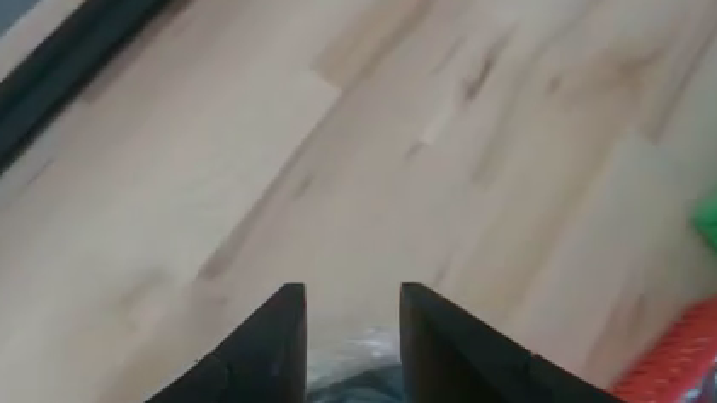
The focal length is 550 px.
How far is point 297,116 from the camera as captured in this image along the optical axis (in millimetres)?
267

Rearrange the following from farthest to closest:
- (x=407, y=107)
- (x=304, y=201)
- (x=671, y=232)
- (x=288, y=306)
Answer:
1. (x=671, y=232)
2. (x=407, y=107)
3. (x=304, y=201)
4. (x=288, y=306)

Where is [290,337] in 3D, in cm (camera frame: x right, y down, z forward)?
(-1.0, 2.0, 7.9)

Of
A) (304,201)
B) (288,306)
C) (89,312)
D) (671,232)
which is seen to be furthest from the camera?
(671,232)

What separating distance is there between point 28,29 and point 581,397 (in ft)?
0.85

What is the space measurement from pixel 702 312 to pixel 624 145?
3.66 inches

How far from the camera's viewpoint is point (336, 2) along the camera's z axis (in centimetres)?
28.6

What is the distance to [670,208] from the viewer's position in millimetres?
310

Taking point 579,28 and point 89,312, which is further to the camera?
point 579,28

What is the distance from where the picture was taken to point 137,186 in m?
0.24

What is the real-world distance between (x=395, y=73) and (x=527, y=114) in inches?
2.91

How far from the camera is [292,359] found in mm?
74

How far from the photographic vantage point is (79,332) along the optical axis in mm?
220

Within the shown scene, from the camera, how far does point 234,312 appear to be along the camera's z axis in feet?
0.78

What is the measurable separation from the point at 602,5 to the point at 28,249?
12.90 inches

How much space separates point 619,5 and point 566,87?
0.07m

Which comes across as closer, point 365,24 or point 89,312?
point 89,312

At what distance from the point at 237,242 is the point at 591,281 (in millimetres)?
178

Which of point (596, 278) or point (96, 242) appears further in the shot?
point (596, 278)

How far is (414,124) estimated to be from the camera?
282 millimetres

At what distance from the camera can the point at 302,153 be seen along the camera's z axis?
0.863 ft

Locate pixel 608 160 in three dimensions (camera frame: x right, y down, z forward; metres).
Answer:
(0.133, -0.022, 0.307)

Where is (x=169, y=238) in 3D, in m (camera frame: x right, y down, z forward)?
(-0.084, 0.017, 0.238)
